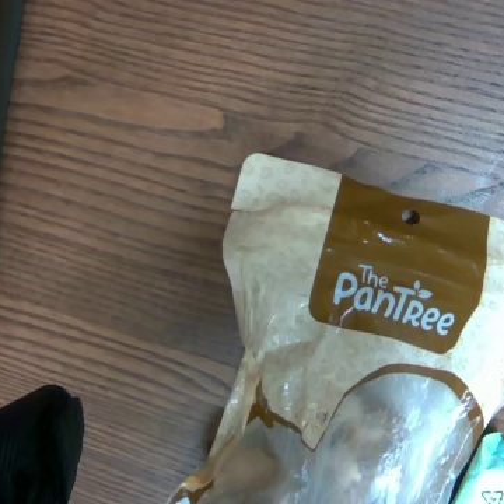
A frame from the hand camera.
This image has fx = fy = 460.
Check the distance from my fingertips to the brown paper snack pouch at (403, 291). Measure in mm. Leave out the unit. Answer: 102
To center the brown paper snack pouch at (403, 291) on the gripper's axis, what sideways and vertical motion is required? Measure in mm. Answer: 46 to the right, 23 down
